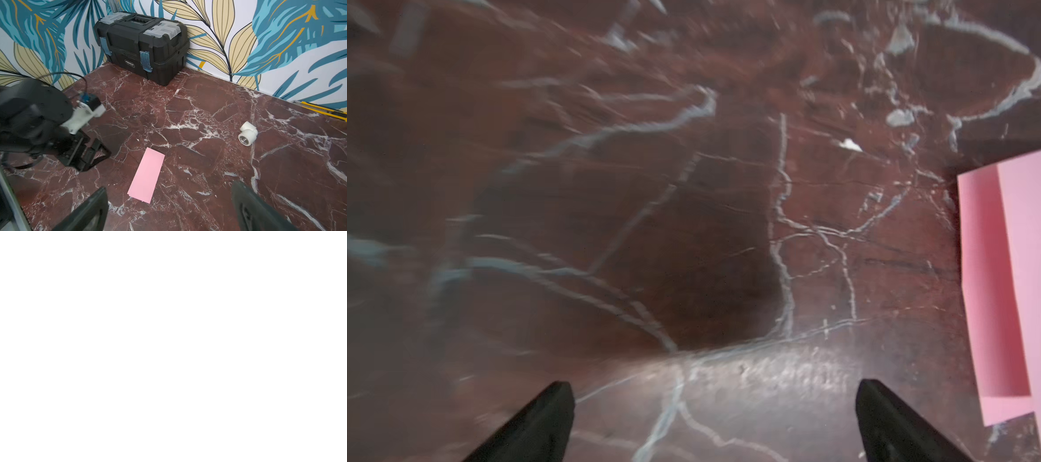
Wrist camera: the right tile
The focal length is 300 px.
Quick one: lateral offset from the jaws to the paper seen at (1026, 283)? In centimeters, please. 15.4 right
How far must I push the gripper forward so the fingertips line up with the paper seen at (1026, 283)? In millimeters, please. 56
